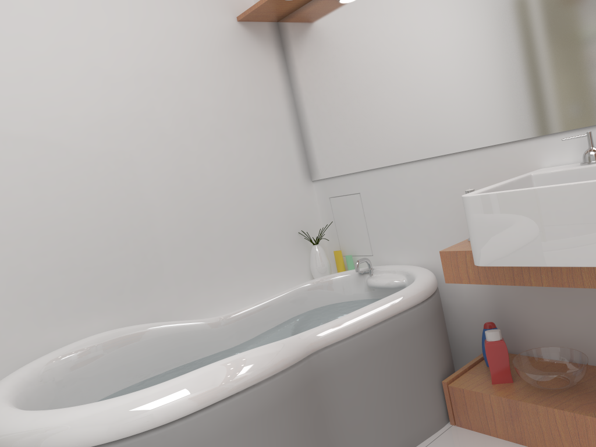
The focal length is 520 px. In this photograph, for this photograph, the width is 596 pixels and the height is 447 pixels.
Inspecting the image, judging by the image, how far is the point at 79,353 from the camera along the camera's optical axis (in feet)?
6.33

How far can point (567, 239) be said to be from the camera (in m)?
1.34

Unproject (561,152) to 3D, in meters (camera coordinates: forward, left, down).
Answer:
(1.84, -0.94, -0.25)

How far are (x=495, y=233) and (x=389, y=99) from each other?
1.05 metres

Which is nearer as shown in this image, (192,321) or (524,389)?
(524,389)

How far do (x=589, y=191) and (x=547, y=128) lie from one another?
0.65m

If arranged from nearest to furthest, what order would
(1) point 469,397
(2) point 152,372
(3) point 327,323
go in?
(3) point 327,323
(1) point 469,397
(2) point 152,372

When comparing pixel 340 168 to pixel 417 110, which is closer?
pixel 417 110

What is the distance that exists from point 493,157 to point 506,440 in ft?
3.48

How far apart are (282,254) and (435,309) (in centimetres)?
93

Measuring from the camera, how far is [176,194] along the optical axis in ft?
7.83

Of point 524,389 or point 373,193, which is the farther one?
point 373,193

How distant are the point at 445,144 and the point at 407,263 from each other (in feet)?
2.07

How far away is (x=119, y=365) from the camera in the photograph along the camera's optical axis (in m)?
2.02

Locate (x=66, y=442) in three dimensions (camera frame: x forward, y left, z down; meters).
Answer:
(1.20, 0.54, 0.51)

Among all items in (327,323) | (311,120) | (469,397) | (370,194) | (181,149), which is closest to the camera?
(327,323)

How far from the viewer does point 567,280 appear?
5.12ft

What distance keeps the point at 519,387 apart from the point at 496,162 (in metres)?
0.85

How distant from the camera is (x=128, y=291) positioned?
7.29 ft

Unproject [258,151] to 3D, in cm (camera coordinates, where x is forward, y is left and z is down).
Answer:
(269, 20, -37)

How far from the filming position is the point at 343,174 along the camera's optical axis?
2.70 m

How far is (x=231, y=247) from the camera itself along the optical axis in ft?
8.36

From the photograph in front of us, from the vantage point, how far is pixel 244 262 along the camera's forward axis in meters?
2.59
